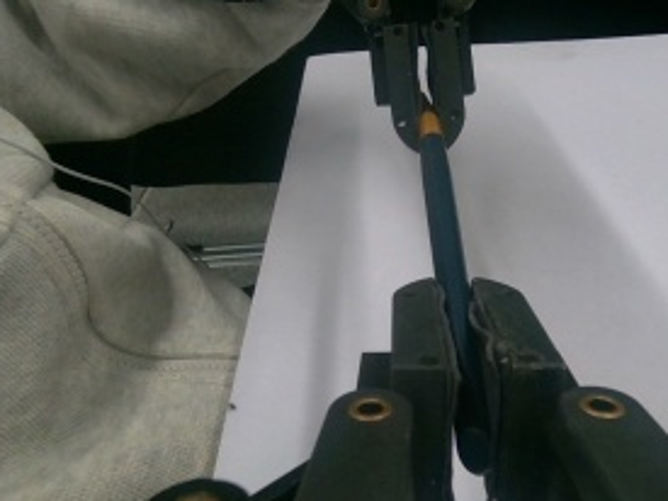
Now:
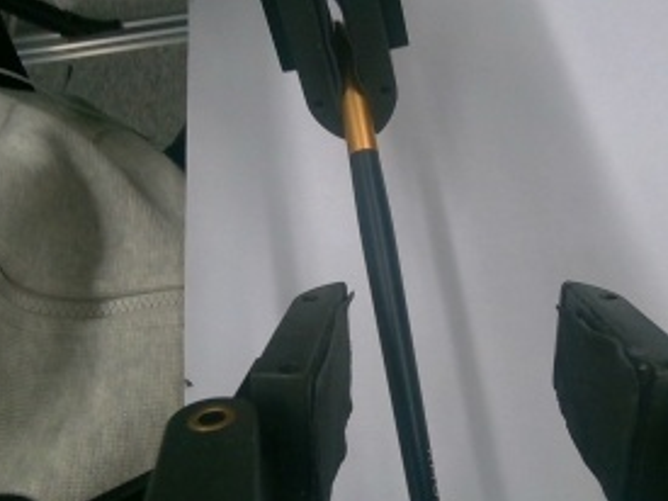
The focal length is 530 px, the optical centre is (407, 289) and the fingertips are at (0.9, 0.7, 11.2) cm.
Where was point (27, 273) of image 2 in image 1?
[106, 318]
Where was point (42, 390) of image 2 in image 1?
[82, 418]
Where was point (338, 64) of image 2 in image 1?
[421, 91]
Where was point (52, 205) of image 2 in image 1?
[140, 279]
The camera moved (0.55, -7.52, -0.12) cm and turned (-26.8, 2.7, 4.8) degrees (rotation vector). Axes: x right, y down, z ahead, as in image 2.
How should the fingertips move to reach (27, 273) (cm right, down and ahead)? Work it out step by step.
In image 1: (106, 318)
Lens distortion: small
Corrected for the turn = (106, 318) rotated by (26.8, -2.7, -4.8) degrees = (39, 85)
Parallax in y = 85 - 273 = -188 px
Pixels from centre = 85 - 289 = -204 px
Depth = (focal length * move down - pixels from centre * move ahead) / parallax = (530 * (-7.52) - (-204) * (-0.12)) / (-188) = (-3985.6 - 24.48) / (-188) = -4010.08 / (-188) = 21.3 cm
Right of the camera = (x - centre x) * depth / focal length = (27 - 407) * 21.3 / 530 = -15.3 cm
Down from the camera = (y - centre y) * depth / focal length = (273 - 289) * 21.3 / 530 = -0.6 cm
Offset = (right, down, depth) - fingertips = (-15.3, -0.6, 21.3) - (0.9, 0.7, 11.2) = (-16.2, -1.3, 10.1) cm
Is that point where the fingertips would close? no
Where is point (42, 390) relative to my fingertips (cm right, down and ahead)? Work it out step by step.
In image 1: (82, 418)
Lens distortion: small
Corrected for the turn = (82, 418) rotated by (26.8, -2.7, -4.8) degrees = (53, 195)
Parallax in y = 195 - 390 = -195 px
Pixels from centre = 195 - 289 = -94 px
Depth = (focal length * move down - pixels from centre * move ahead) / parallax = (530 * (-7.52) - (-94) * (-0.12)) / (-195) = (-3985.6 - 11.28) / (-195) = -3996.88 / (-195) = 20.5 cm
Right of the camera ≈ -14.3 cm
Down from the camera ≈ 4.0 cm
Offset = (right, down, depth) - fingertips = (-14.3, 4.0, 20.5) - (0.9, 0.7, 11.2) = (-15.2, 3.3, 9.3) cm
Is that point where the fingertips would close? no
